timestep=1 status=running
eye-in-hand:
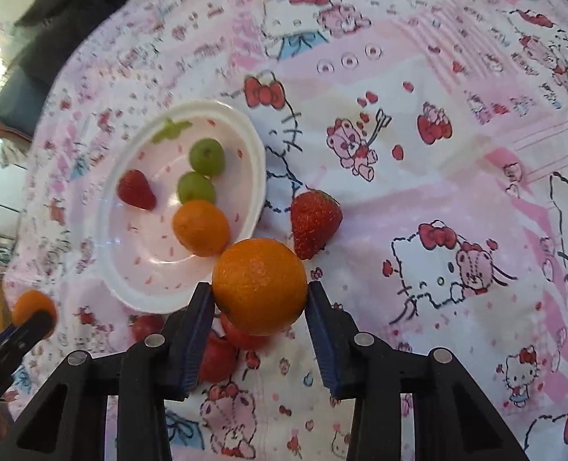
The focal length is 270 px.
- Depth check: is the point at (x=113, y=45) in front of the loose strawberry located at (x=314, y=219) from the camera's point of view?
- no
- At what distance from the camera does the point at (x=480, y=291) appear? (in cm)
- 11.8 cm
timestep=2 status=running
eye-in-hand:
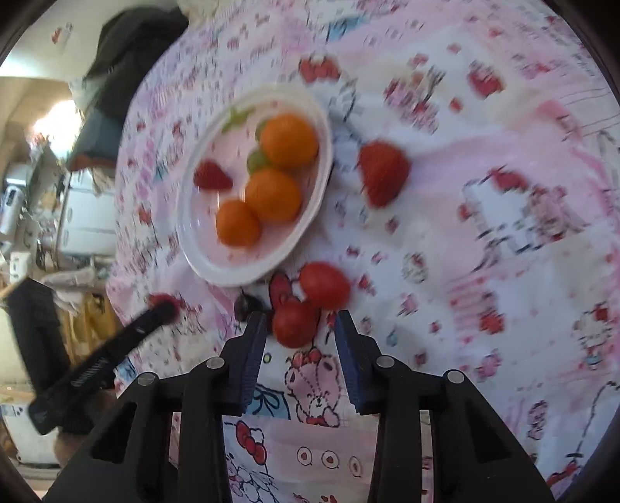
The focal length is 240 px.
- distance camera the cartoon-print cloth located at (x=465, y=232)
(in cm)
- 10.2 cm
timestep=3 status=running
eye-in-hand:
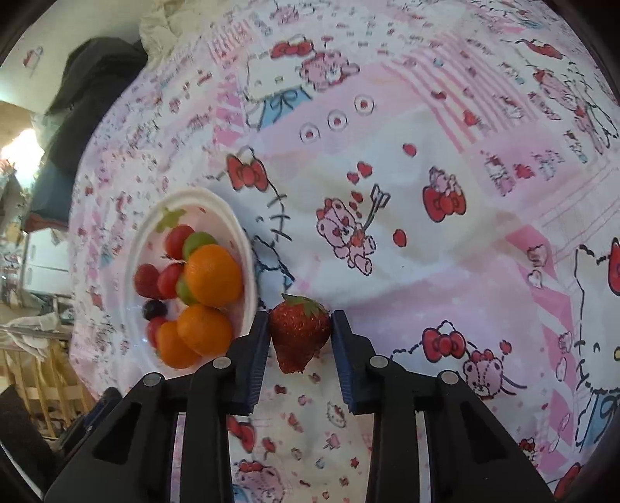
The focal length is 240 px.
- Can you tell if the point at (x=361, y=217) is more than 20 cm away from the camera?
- no
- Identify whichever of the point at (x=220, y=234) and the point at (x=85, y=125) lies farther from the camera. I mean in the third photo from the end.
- the point at (x=85, y=125)
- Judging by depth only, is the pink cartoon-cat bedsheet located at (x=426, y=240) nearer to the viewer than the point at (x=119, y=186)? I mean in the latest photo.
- yes
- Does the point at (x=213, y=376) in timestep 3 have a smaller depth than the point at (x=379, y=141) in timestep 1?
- yes
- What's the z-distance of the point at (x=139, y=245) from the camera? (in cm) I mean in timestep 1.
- 24.0 cm
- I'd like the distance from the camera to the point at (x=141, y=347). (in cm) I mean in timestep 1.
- 6.9 cm
